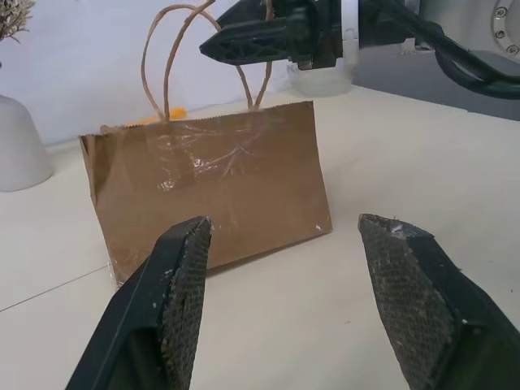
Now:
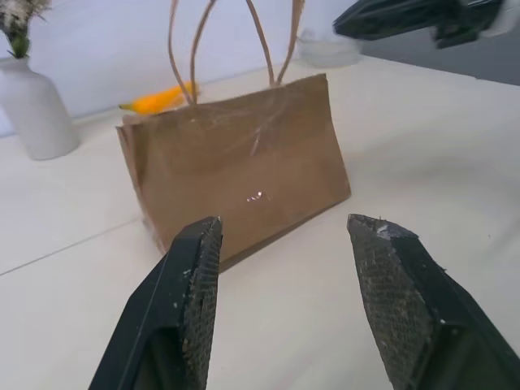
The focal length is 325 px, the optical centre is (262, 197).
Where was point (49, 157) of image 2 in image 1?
[16, 188]
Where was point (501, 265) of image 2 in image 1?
out of view
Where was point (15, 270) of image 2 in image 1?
out of view
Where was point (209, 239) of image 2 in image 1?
on the gripper
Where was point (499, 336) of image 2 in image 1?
on the gripper
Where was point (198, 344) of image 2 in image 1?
on the gripper
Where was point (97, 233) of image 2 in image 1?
[57, 282]
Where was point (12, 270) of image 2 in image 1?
out of view
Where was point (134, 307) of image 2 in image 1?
on the gripper
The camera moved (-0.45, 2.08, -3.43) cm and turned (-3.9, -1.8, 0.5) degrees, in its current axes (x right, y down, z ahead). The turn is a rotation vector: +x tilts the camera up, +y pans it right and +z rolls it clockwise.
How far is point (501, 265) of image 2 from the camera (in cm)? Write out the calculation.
Same point in image 1: out of view, so can't triangulate
Depth by eye ≈ 25.5 cm
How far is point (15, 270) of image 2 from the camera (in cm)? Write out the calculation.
Same point in image 1: out of view, so can't triangulate
Depth by eye ≈ 30.4 cm
